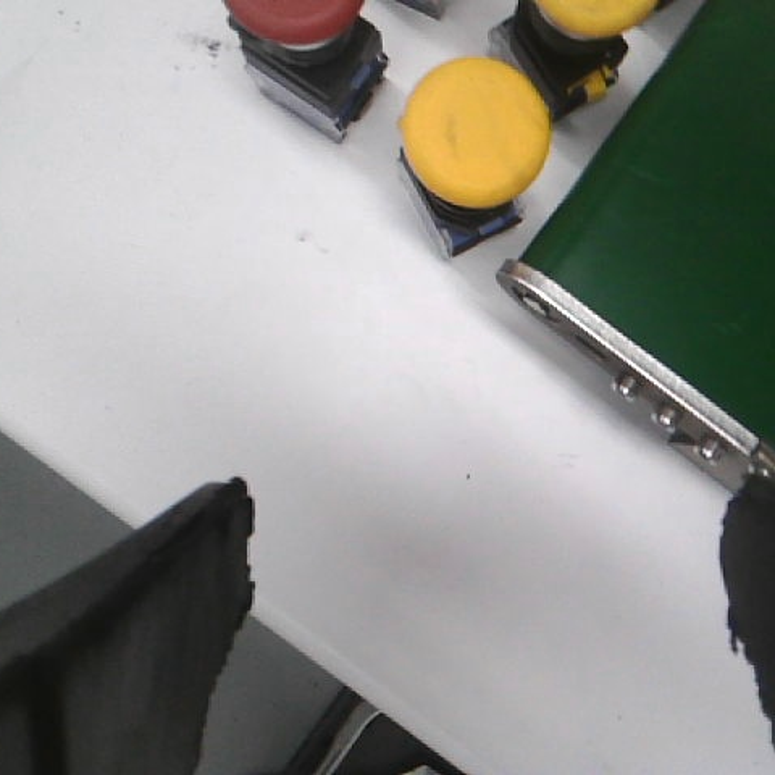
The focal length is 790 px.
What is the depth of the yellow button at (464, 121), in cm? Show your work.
Real span ≈ 3.7 cm
Edges: (422, 79), (527, 184)
Span in the image = sqrt((527 - 422)^2 + (184 - 79)^2) = 148 px
Distance from the camera = focal length * real span / span in the image = 790 * 3.7 / 148 = 19.8 cm
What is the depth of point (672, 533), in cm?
27.8
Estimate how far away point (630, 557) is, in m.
0.28
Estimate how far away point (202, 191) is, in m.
0.27
